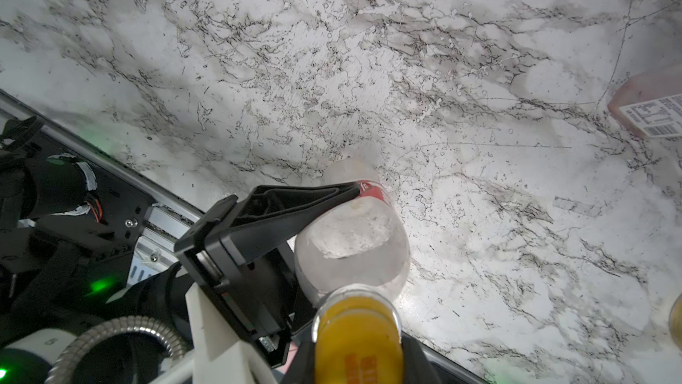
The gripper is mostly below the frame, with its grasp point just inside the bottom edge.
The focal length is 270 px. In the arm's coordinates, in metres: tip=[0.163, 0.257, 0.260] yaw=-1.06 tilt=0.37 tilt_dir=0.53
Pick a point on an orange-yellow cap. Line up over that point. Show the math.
Orange-yellow cap: at (357, 344)
Where the gripper would land: (367, 358)
Gap right in the picture ≈ -0.002 m
Gap up in the picture ≈ 0.014 m
Picture right, in the arm's axes = (cos(yaw), sin(yaw)) = (cos(-1.06), sin(-1.06)) = (0.489, -0.872)
Picture up, in the arm's axes = (-sin(yaw), cos(yaw)) = (0.872, 0.489)
Move = gap right × picture right + gap up × picture up = -0.002 × (0.489, -0.872) + 0.014 × (0.872, 0.489) = (0.011, 0.009) m
New position = tip + move = (0.163, 0.257) + (0.011, 0.009) = (0.174, 0.266) m
Distance to move = √(0.011² + 0.009²) = 0.014 m
Lined up before moving (within 0.02 m)? 0.014 < 0.02, so yes
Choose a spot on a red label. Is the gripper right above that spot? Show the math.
Red label: at (365, 189)
Where the gripper would land: (367, 358)
Gap right in the picture ≈ -0.001 m
Gap up in the picture ≈ 0.051 m
Picture right, in the arm's axes = (cos(yaw), sin(yaw)) = (cos(-1.06), sin(-1.06)) = (0.489, -0.872)
Picture up, in the arm's axes = (-sin(yaw), cos(yaw)) = (0.872, 0.489)
Move = gap right × picture right + gap up × picture up = -0.001 × (0.489, -0.872) + 0.051 × (0.872, 0.489) = (0.044, 0.026) m
New position = tip + move = (0.163, 0.257) + (0.044, 0.026) = (0.207, 0.283) m
Distance to move = √(0.044² + 0.026²) = 0.051 m
Lined up (within 0.02 m)? 0.051 ≥ 0.02, so no
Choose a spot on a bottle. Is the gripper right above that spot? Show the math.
Bottle: at (676, 112)
Where the gripper would land: (367, 358)
Gap right in the picture ≈ 0.291 m
Gap up in the picture ≈ 0.116 m
Picture right, in the arm's axes = (cos(yaw), sin(yaw)) = (cos(-1.06), sin(-1.06)) = (0.489, -0.872)
Picture up, in the arm's axes = (-sin(yaw), cos(yaw)) = (0.872, 0.489)
Move = gap right × picture right + gap up × picture up = 0.291 × (0.489, -0.872) + 0.116 × (0.872, 0.489) = (0.243, -0.197) m
New position = tip + move = (0.163, 0.257) + (0.243, -0.197) = (0.406, 0.060) m
Distance to move = √(0.243² + (-0.197)²) = 0.313 m
Lined up (within 0.02 m)? 0.313 ≥ 0.02, so no
